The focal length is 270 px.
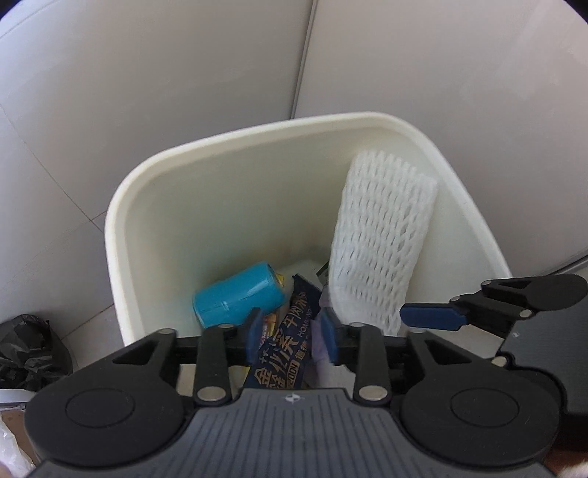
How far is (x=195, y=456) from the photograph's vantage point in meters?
0.042

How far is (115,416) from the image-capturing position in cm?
4.6

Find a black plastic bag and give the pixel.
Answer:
(26, 353)

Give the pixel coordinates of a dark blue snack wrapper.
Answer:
[290, 342]

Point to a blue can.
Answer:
(239,294)

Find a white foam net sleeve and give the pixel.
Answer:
(382, 235)

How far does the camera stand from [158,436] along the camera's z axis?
0.045 m

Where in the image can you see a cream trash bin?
(235,143)
